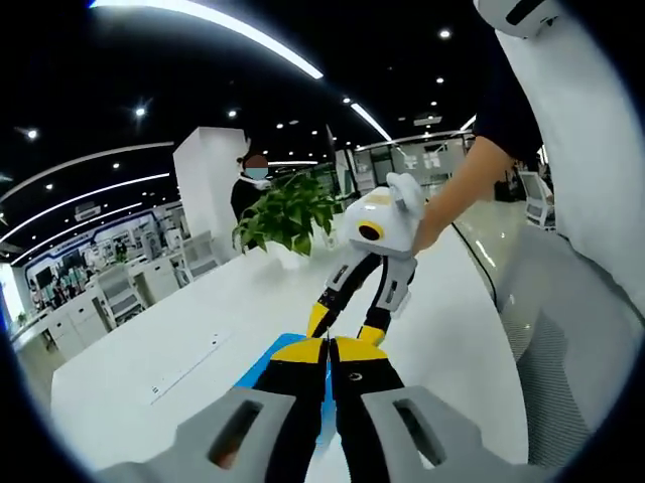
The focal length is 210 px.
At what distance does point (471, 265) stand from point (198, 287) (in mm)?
1051

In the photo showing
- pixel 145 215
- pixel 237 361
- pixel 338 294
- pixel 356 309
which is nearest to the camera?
pixel 338 294

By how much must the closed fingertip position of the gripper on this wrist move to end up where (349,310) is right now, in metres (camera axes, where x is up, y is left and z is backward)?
(-0.095, -0.046, -0.343)

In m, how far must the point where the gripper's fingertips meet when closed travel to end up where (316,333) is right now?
0.118

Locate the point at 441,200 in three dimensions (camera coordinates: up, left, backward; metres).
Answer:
(0.055, -0.154, -0.252)

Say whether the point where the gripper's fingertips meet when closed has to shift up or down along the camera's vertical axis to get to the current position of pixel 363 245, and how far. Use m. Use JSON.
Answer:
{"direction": "up", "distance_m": 0.055}

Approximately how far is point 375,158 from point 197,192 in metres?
4.570

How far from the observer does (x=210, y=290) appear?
764mm

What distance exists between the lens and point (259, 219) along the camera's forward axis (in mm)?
717

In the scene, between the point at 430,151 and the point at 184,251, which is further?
the point at 430,151

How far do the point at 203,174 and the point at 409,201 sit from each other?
11.348 ft

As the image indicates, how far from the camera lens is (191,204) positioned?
3.091 metres

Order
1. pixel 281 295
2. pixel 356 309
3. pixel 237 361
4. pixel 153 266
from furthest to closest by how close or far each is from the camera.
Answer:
pixel 153 266, pixel 281 295, pixel 356 309, pixel 237 361

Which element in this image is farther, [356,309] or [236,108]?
[236,108]

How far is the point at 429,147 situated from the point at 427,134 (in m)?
0.432

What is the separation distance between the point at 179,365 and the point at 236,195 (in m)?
1.462

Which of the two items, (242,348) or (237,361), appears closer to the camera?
(237,361)

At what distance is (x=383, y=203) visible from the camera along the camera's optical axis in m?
0.195

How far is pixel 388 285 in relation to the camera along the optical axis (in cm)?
21.6

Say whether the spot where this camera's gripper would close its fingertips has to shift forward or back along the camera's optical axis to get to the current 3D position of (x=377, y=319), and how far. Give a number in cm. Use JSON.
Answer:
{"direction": "forward", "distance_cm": 8.5}

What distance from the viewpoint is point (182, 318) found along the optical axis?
0.548 meters

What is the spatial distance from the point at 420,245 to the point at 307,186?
0.583m

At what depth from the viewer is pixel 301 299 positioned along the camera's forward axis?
21.88 inches

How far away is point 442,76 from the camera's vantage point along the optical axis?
112.71 inches

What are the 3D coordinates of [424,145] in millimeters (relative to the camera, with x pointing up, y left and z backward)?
(2664, -2685, -4982)

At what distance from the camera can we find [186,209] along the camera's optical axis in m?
3.199

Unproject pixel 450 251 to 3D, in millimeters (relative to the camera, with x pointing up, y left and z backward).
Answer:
(-29, -402, -608)
